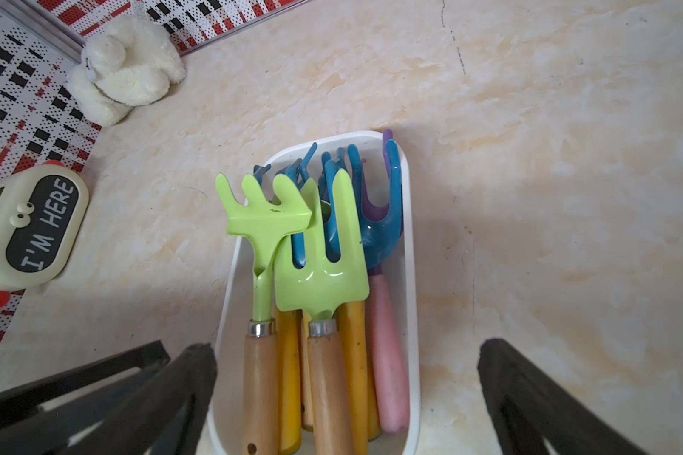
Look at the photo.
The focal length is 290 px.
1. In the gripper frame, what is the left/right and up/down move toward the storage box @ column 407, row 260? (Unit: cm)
Move the gripper 4.3 cm to the right and 3.6 cm down.
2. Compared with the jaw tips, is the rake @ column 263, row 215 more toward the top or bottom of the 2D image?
The rake @ column 263, row 215 is nearer the top of the 2D image than the jaw tips.
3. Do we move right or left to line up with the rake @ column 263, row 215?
That's left.
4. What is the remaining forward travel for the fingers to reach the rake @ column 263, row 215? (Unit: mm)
The rake @ column 263, row 215: 129 mm.
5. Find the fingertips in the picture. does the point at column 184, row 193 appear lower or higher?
In the picture, the point at column 184, row 193 appears higher than the fingertips.
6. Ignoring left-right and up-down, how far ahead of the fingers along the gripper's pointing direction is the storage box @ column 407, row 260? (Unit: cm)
Estimated 9.9 cm.
